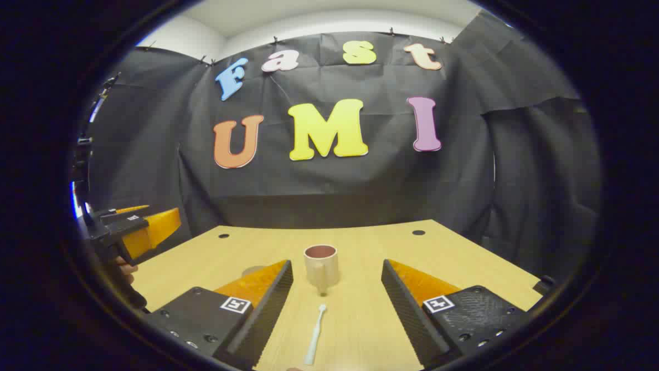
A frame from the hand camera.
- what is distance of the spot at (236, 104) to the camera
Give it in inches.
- About 31.3 in
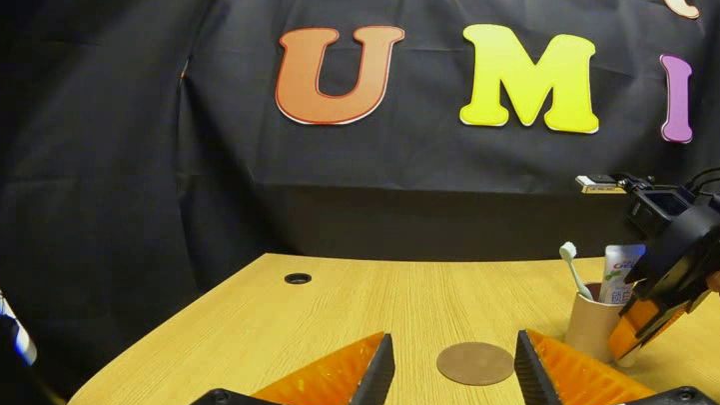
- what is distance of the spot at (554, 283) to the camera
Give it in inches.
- About 19.1 in
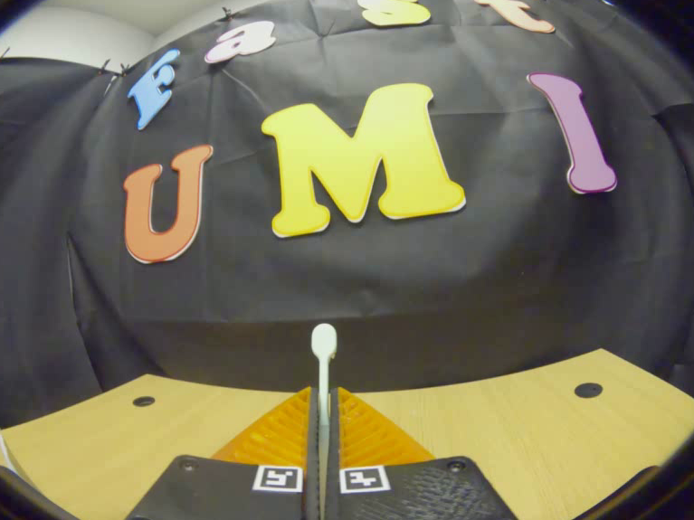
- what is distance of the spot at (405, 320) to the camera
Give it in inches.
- About 18.1 in
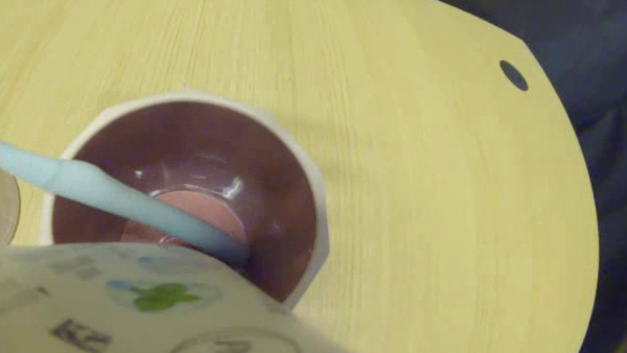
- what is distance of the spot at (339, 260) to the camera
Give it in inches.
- About 7.1 in
